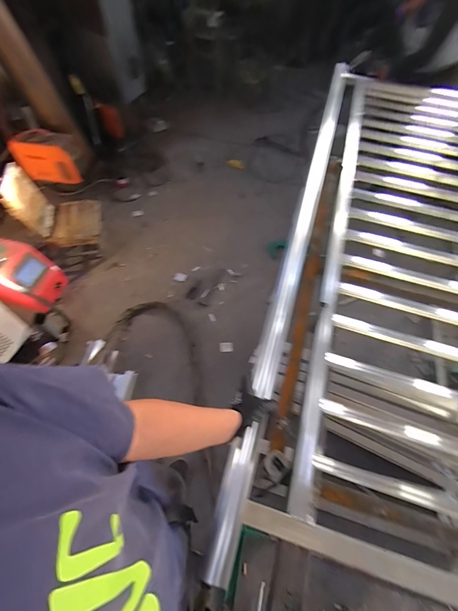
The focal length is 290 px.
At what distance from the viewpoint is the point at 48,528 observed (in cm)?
20.9

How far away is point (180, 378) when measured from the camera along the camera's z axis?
159.3 centimetres

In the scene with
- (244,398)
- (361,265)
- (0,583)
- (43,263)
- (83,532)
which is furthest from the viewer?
(43,263)

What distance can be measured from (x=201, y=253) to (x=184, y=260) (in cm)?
13.7

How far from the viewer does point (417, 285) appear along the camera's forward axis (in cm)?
102.4

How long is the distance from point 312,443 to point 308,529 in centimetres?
16.4

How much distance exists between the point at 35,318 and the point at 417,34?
2918mm

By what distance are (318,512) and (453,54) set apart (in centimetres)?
277.0

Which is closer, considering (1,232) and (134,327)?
(134,327)

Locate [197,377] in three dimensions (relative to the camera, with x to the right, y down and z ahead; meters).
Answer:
(-0.174, 0.401, 1.595)

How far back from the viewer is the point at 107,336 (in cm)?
166.1

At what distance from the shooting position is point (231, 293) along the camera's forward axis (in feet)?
6.19

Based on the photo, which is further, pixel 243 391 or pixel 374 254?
pixel 374 254

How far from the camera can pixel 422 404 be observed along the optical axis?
51.14 inches

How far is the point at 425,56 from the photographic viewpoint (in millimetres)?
1874

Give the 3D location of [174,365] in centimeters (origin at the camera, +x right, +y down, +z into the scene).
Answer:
(-31.3, 33.9, 162.3)

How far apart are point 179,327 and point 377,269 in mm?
1118

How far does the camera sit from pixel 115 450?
1.199 ft

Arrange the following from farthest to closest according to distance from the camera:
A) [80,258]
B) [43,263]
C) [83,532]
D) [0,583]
[80,258], [43,263], [83,532], [0,583]

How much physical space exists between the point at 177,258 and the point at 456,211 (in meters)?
1.55

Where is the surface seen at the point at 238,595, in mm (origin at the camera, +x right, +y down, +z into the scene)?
(37, 1159, 1138)

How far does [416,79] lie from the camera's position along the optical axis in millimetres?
2014

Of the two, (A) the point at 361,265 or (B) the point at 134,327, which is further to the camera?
(B) the point at 134,327
